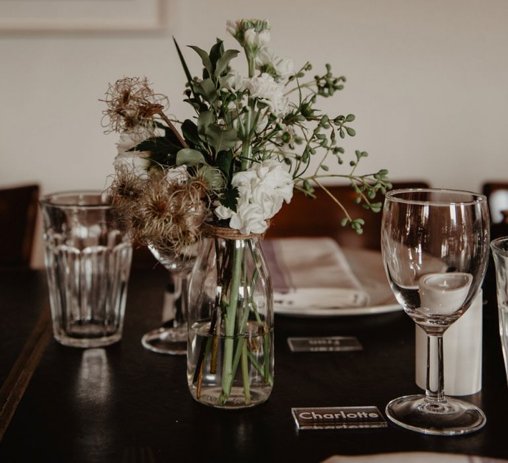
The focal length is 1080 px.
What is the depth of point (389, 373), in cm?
77.6
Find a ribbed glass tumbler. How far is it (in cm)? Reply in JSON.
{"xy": [85, 268], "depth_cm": 85.9}
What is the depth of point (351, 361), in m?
0.802
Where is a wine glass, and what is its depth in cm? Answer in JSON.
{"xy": [434, 290], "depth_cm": 67.0}
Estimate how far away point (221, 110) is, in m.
0.687
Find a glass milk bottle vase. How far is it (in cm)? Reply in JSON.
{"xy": [231, 322], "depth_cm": 70.6}
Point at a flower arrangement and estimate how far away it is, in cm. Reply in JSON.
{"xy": [230, 162], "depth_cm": 68.6}
